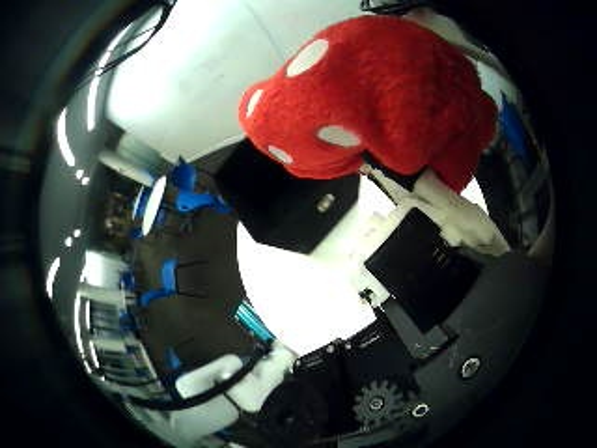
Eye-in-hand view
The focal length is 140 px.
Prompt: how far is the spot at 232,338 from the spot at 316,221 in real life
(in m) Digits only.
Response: 2.00

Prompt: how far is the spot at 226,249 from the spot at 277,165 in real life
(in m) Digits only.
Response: 1.64

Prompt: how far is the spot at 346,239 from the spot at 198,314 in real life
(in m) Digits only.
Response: 2.43

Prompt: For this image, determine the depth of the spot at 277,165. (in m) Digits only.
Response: 0.49

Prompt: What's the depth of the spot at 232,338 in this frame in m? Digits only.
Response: 1.33

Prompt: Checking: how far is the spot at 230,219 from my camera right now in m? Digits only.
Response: 1.90

